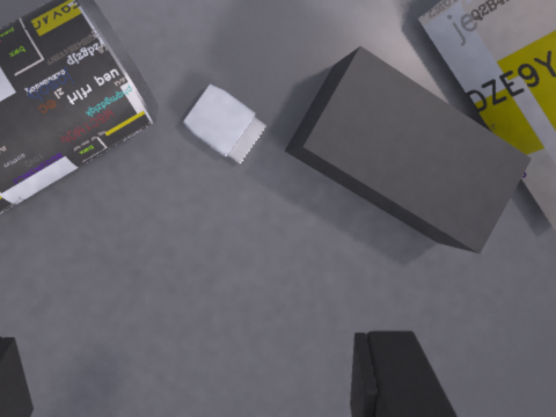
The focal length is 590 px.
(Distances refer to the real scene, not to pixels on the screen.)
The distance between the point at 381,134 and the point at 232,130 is 6.2 cm.
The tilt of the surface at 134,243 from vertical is 90 degrees.
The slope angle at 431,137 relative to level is 0 degrees.
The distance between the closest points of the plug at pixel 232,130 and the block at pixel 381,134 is 1.3 cm.
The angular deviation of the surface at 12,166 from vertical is 49 degrees.
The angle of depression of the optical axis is 80 degrees.
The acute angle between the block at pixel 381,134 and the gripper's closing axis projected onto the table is 30 degrees.
